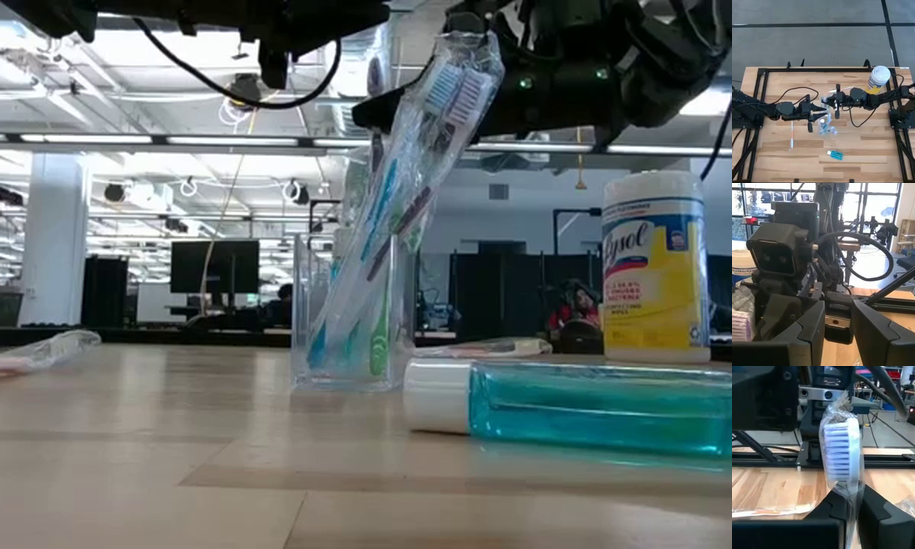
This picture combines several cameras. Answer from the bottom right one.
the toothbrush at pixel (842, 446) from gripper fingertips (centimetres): 3.6
